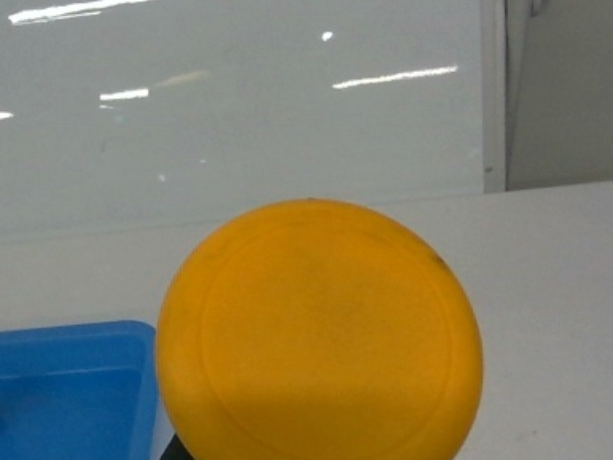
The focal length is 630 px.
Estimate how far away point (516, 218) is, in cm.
55.4
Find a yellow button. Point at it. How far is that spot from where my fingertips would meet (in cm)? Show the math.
Where the fingertips would meet: pixel (287, 418), depth ≈ 10.1 cm
Yellow button: pixel (322, 360), depth ≈ 6.9 cm
Forward = object depth − fingertip depth = 6.9 − 10.1 = -3.2 cm
Right of the fingertips ≈ 0.1 cm
Down from the fingertips ≈ -1.4 cm
Straight-line distance = √(forward² + right² + down²) = √((-3.2)² + 0.1² + (-1.4)²) = 3.5 cm
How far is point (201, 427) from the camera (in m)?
0.068
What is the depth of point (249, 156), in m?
0.613
